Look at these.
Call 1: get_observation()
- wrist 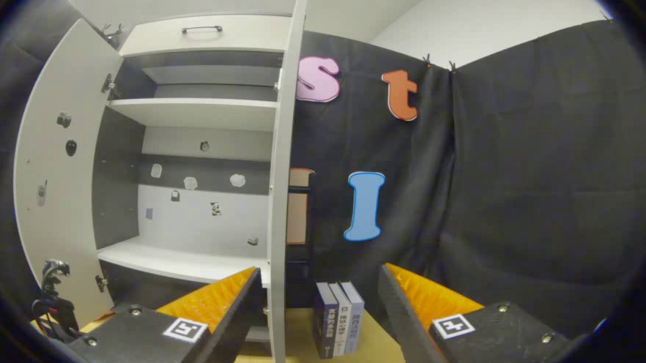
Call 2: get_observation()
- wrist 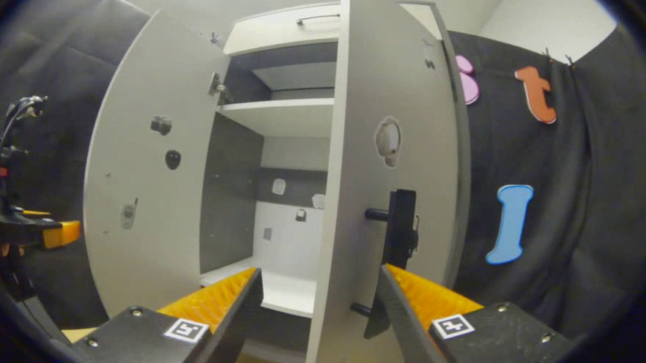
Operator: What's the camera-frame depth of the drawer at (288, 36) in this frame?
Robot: The distance between the lens and the drawer at (288, 36) is 45.5 cm.
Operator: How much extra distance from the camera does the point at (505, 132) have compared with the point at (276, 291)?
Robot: In this image, the point at (505, 132) is behind the point at (276, 291) by roughly 10.1 cm.
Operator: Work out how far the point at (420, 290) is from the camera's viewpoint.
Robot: In this image, the depth of the point at (420, 290) is roughly 11.1 cm.
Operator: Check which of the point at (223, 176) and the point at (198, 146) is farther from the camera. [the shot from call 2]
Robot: Given the point at (223, 176) and the point at (198, 146), the farther one from the lens is the point at (223, 176).
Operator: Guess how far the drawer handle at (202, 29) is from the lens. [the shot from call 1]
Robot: From the look of it, the drawer handle at (202, 29) is 44.7 cm from the camera.
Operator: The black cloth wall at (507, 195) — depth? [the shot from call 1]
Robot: The camera is separated from the black cloth wall at (507, 195) by 63.9 cm.
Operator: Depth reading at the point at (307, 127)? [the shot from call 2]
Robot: The range from the camera to the point at (307, 127) is 63.3 cm.
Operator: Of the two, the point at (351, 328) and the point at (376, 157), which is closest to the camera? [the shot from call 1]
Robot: Of the point at (376, 157) and the point at (351, 328), the one nearer the lens is the point at (351, 328).
